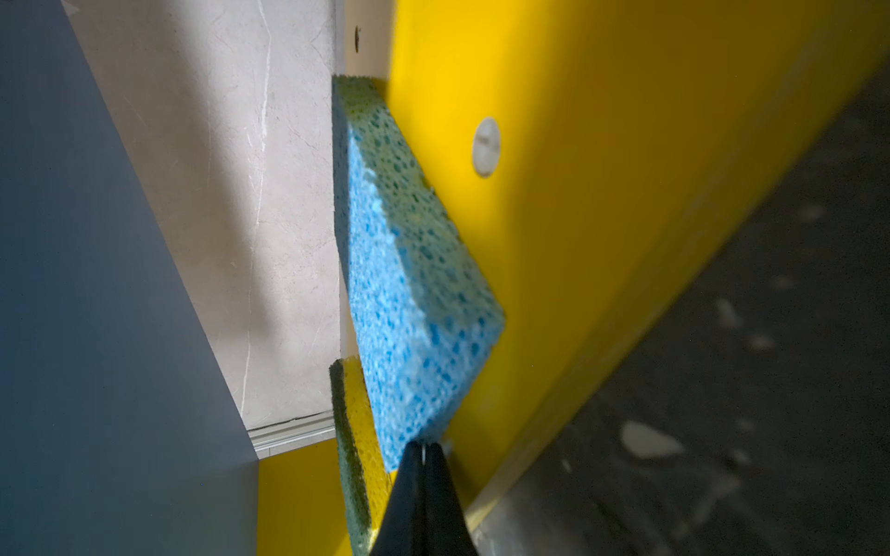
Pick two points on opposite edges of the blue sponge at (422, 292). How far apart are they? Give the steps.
Real size ≈ 10.1 cm
Endpoints: (382, 100), (449, 420)
Apparent size = √((449 - 382)² + (420 - 100)²) = 327 px
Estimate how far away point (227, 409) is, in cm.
30.7
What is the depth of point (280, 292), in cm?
48.7
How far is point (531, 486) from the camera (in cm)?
7.6
